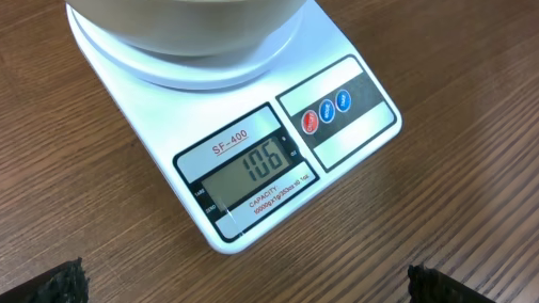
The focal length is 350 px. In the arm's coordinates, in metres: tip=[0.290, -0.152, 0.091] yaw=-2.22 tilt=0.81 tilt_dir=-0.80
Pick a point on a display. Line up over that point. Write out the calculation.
Display: at (250, 165)
Spot straight below the gripper: (223, 284)
Offset right in the image: about 0.011 m
Offset up in the image: about 0.063 m
Image right, in the arm's axes = (cos(yaw), sin(yaw)) = (cos(-2.22), sin(-2.22)) = (-0.605, -0.797)
Image up, in the arm's axes = (-sin(yaw), cos(yaw)) = (0.797, -0.605)
Move = offset right * image right + offset up * image up = 0.011 * (-0.605, -0.797) + 0.063 * (0.797, -0.605) = (0.044, -0.047) m
Target = tip + move = (0.290, -0.152) + (0.044, -0.047) = (0.334, -0.199) m
Length of the move = sqrt(0.044^2 + (-0.047)^2) = 0.064 m
Lined up before moving (within 0.02 m)? 0.064 >= 0.02, so no
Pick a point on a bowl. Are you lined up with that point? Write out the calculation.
Bowl: at (180, 21)
Spot straight below the gripper: (223, 284)
Offset right in the image: about -0.028 m
Offset up in the image: about 0.097 m
Image right, in the arm's axes = (cos(yaw), sin(yaw)) = (cos(-2.22), sin(-2.22)) = (-0.605, -0.797)
Image up, in the arm's axes = (-sin(yaw), cos(yaw)) = (0.797, -0.605)
Move = offset right * image right + offset up * image up = -0.028 * (-0.605, -0.797) + 0.097 * (0.797, -0.605) = (0.094, -0.036) m
Target = tip + move = (0.290, -0.152) + (0.094, -0.036) = (0.384, -0.188) m
Length of the move = sqrt(0.094^2 + (-0.036)^2) = 0.101 m
Lined up (within 0.02 m)? 0.101 >= 0.02, so no
